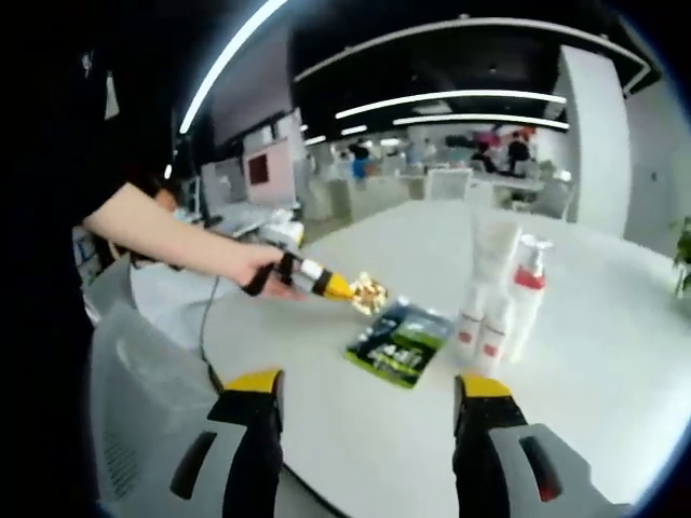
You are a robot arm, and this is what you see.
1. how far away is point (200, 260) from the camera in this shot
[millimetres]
277 millimetres
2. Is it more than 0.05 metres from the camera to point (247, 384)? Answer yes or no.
Yes
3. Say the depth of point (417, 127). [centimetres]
351.4 centimetres
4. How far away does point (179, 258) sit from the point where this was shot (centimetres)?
25.9 centimetres
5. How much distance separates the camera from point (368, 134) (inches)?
155.8 inches
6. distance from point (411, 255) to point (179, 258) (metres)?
0.513 metres
